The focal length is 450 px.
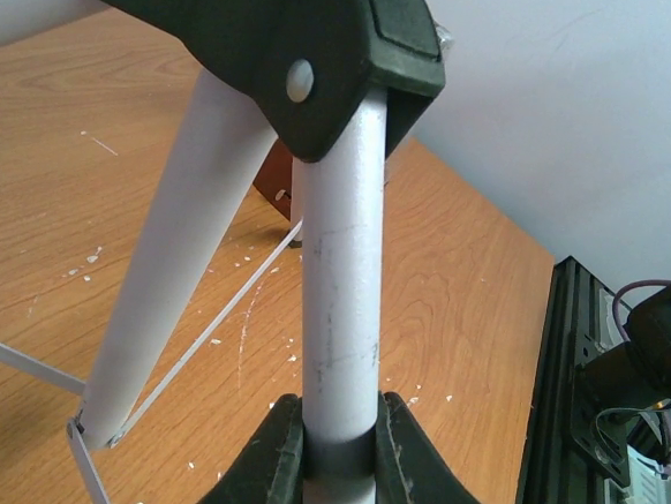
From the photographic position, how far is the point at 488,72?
0.695 meters

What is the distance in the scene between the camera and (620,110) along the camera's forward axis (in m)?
0.637

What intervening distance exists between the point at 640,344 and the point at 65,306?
1.588 ft

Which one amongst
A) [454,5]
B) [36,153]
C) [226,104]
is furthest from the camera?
[454,5]

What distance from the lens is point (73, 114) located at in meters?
0.367

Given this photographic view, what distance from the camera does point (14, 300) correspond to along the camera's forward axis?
246 mm

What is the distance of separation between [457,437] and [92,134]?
0.381 meters

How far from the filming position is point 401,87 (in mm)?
68

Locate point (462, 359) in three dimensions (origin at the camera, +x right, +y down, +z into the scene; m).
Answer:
(0.119, 0.101, 0.423)

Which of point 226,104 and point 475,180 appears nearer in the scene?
point 226,104

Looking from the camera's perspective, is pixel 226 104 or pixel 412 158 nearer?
pixel 226 104

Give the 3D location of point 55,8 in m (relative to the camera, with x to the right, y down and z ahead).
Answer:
(-0.061, -0.053, 0.097)

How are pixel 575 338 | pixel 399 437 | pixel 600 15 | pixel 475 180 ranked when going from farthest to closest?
pixel 475 180
pixel 600 15
pixel 575 338
pixel 399 437

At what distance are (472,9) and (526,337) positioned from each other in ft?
1.601

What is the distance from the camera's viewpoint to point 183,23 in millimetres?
90

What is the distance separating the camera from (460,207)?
2.148 ft

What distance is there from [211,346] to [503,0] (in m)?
0.645

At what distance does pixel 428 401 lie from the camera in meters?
0.362

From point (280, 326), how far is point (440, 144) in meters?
0.539

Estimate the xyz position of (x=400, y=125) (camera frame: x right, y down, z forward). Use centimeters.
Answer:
(1.1, -2.2, 7.8)

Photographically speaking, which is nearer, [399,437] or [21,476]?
[399,437]

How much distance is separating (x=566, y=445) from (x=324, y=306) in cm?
43.5

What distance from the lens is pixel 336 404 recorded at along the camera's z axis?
0.071 m
